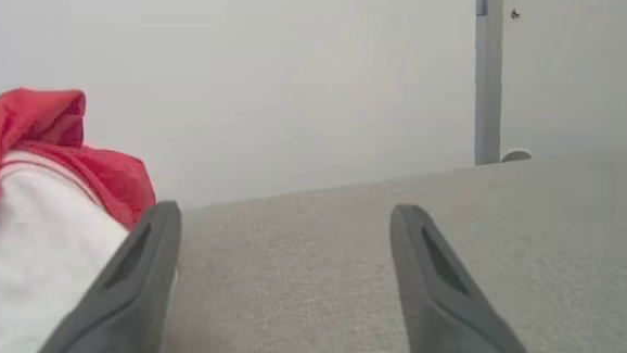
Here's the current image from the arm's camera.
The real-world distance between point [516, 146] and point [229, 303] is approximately 494 millimeters.
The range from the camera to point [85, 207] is 239 millimeters.
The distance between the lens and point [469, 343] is 80 millimeters.
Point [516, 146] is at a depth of 700 millimeters.
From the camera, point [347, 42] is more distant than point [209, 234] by 168 millimeters.
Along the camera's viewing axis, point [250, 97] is 591 millimeters out.
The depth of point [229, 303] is 334 millimeters.
